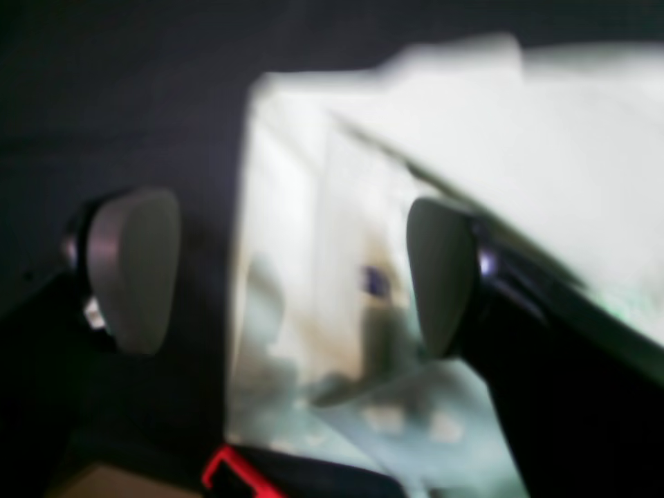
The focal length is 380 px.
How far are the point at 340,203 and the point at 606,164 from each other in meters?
0.11

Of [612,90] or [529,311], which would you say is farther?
[612,90]

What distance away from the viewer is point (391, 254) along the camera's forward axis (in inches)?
7.59

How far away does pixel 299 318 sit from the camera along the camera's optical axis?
0.689 feet

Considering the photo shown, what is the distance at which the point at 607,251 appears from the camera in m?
0.17

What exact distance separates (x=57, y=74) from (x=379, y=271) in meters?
0.24

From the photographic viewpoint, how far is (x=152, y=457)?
25.0 cm

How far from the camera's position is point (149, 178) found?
0.22 m

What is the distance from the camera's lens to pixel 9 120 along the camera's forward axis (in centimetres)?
23.8

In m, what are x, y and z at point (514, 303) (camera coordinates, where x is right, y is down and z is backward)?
(0.031, 0.009, -0.068)

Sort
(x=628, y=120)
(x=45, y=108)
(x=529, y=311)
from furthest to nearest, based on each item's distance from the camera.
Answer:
(x=45, y=108)
(x=628, y=120)
(x=529, y=311)

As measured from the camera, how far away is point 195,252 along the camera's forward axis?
220 mm

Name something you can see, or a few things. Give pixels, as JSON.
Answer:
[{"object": "T-shirt", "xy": [537, 137]}]

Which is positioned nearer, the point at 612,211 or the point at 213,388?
the point at 612,211

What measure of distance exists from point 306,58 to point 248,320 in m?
0.15

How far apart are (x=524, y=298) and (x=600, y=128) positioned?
135 millimetres

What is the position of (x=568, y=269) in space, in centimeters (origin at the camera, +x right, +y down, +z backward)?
(10.1, 0.9, -17.5)

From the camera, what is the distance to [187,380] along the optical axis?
23.5 centimetres
